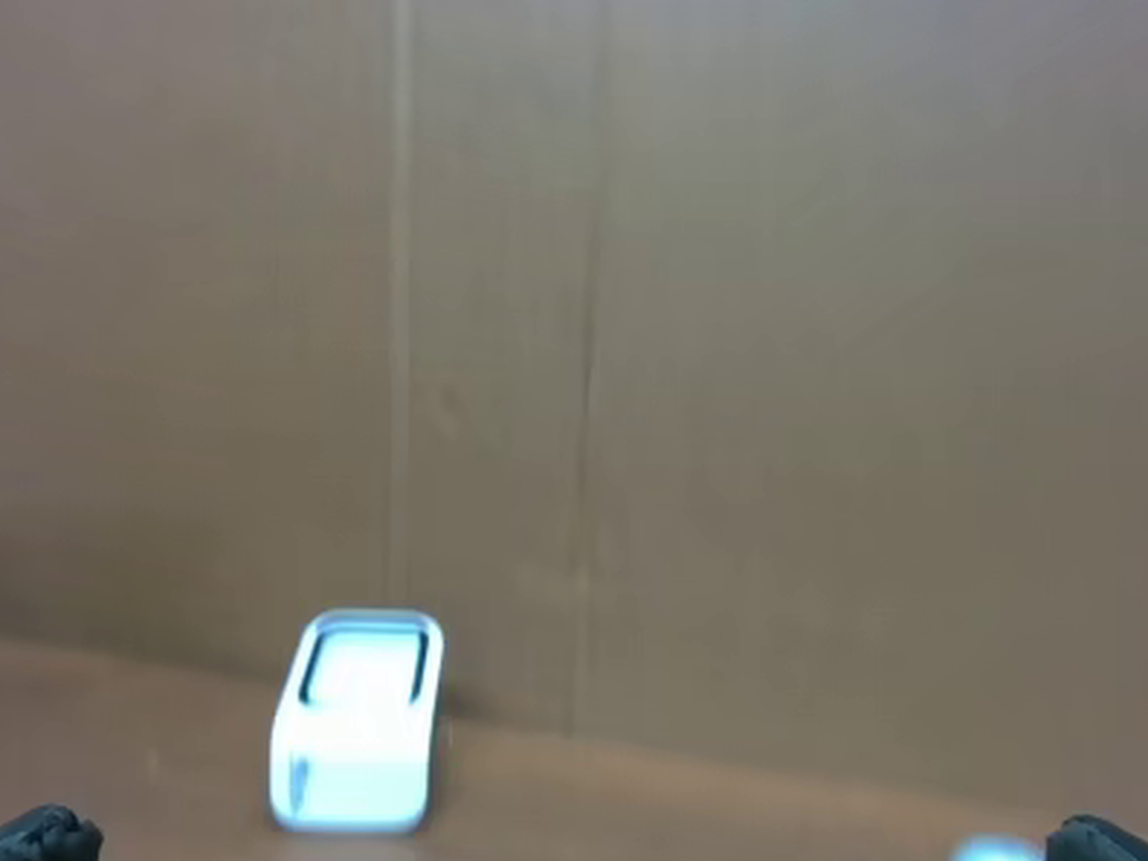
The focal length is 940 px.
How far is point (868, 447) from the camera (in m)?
0.581
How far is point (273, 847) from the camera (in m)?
0.517
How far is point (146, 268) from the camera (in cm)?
70.2
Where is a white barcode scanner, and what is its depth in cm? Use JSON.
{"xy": [358, 705], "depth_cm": 54.9}
